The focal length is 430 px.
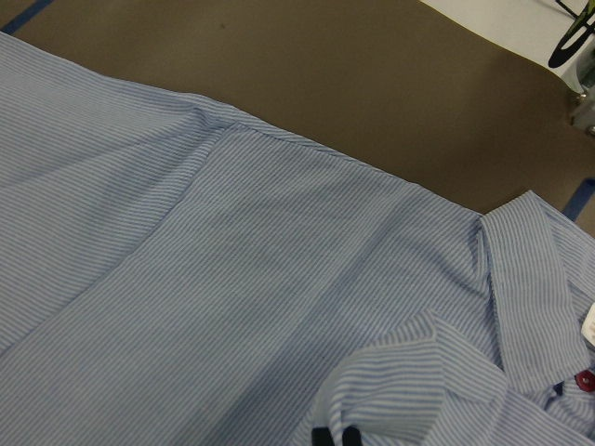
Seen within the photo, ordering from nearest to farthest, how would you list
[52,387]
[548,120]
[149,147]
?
1. [52,387]
2. [149,147]
3. [548,120]

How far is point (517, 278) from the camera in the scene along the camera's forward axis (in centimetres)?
26.3

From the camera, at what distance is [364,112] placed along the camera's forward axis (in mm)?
304

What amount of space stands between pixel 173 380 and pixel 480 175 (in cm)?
23.3

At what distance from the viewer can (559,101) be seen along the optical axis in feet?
1.022

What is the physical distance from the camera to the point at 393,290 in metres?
0.262

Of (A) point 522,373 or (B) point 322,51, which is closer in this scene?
(A) point 522,373

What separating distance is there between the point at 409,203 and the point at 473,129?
7.6 centimetres

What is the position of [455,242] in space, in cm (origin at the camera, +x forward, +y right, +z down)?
(27.2, 9.9, 1.4)

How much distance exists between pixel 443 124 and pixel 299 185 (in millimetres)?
113

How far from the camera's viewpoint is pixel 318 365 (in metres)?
0.244

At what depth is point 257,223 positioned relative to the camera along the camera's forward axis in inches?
10.72

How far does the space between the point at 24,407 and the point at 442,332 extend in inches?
8.87

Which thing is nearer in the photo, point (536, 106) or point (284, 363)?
point (284, 363)

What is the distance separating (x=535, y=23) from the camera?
1.536ft

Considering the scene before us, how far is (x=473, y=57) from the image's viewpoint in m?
0.323

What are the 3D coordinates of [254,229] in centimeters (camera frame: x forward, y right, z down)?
(27.1, -2.8, 0.5)

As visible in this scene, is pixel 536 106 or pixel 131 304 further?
pixel 536 106

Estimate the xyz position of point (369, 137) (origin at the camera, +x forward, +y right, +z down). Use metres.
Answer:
(0.298, 0.049, -0.059)

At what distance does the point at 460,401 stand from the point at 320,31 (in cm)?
26.9

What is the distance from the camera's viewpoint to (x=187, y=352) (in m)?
0.245

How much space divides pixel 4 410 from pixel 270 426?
145 millimetres

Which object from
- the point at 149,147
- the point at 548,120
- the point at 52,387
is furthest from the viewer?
the point at 548,120
